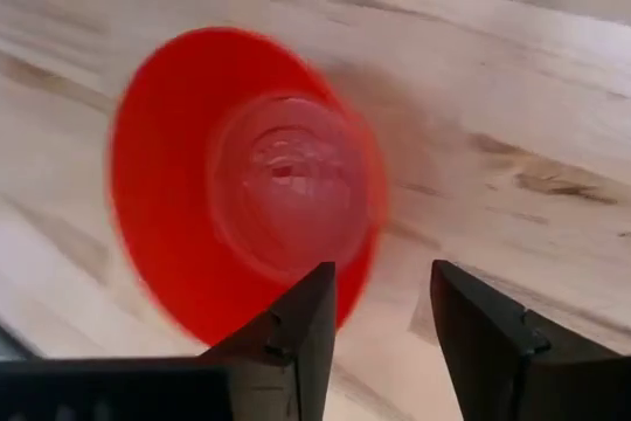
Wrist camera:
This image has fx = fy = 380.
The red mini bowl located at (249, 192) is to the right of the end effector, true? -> No
